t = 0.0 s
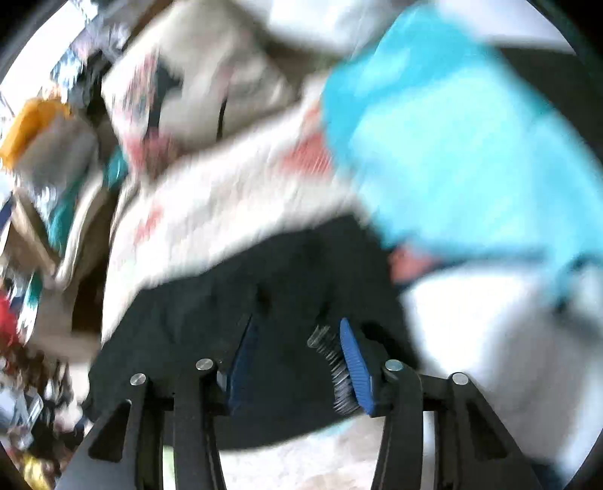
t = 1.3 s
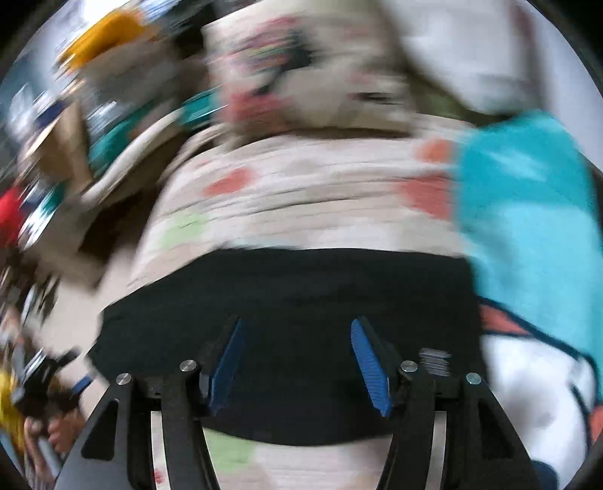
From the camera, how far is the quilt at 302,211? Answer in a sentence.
The quilt at 302,211 lies at roughly 30.6 centimeters from the camera.

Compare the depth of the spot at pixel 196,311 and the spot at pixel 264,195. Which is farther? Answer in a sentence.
Ranking the spot at pixel 196,311 and the spot at pixel 264,195 by depth, the farther comes out as the spot at pixel 264,195.

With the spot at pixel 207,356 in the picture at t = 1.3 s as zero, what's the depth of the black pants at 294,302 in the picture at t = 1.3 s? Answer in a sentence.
The range offset of the black pants at 294,302 in the picture at t = 1.3 s beyond the spot at pixel 207,356 in the picture at t = 1.3 s is 15.0 centimeters.

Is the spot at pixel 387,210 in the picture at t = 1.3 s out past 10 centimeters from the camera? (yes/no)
yes

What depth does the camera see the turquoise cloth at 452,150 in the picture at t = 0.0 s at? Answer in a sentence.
Seen from the camera, the turquoise cloth at 452,150 in the picture at t = 0.0 s lies at a depth of 8.8 centimeters.

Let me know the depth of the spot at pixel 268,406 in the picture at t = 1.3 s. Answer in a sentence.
The spot at pixel 268,406 in the picture at t = 1.3 s appears at a camera distance of 18.4 centimeters.

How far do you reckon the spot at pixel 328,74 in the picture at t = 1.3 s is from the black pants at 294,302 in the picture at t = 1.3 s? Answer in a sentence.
A straight line from the spot at pixel 328,74 in the picture at t = 1.3 s to the black pants at 294,302 in the picture at t = 1.3 s would be 35.0 centimeters long.

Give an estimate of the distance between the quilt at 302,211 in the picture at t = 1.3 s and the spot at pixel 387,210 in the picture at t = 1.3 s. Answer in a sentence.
Taking depth into account, the quilt at 302,211 in the picture at t = 1.3 s and the spot at pixel 387,210 in the picture at t = 1.3 s are 11.2 centimeters apart.

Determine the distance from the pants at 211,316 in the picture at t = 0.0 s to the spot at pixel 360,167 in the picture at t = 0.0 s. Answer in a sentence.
The distance separating the pants at 211,316 in the picture at t = 0.0 s and the spot at pixel 360,167 in the picture at t = 0.0 s is roughly 18.2 centimeters.

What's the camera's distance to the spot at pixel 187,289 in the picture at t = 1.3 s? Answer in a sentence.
The spot at pixel 187,289 in the picture at t = 1.3 s is at a depth of 27.0 centimeters.

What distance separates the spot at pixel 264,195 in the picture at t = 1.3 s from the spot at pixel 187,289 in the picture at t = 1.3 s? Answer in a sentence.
The actual distance between the spot at pixel 264,195 in the picture at t = 1.3 s and the spot at pixel 187,289 in the picture at t = 1.3 s is close to 17.2 centimeters.

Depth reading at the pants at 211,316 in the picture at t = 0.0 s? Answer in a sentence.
Seen from the camera, the pants at 211,316 in the picture at t = 0.0 s lies at a depth of 18.9 centimeters.

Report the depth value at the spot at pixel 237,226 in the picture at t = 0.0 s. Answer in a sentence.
As far as I can tell, the spot at pixel 237,226 in the picture at t = 0.0 s is 26.3 centimeters from the camera.

